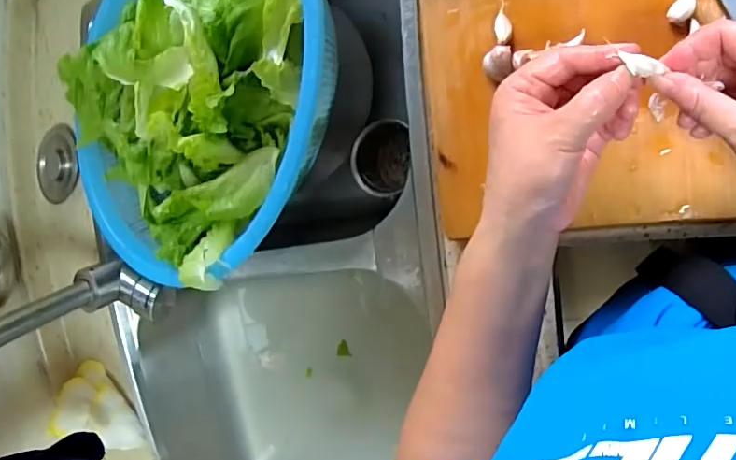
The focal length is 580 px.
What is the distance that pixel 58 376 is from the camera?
0.616 metres

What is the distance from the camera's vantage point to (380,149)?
60.3 cm

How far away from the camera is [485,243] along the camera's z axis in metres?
0.313

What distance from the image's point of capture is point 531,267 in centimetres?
31.6

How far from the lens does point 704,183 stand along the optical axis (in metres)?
0.342

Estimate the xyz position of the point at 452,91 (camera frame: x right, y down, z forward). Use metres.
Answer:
(0.056, -0.100, 0.404)

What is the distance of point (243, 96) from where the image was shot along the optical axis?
1.406 ft

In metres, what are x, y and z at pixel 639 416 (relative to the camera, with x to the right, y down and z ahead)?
(0.115, 0.080, 0.217)

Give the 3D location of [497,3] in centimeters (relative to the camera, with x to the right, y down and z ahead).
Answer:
(8.1, -16.4, 38.3)

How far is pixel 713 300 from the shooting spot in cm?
29.2

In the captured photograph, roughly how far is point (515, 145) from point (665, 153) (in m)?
0.133

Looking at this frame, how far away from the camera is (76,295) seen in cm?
48.3

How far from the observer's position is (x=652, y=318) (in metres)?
0.323
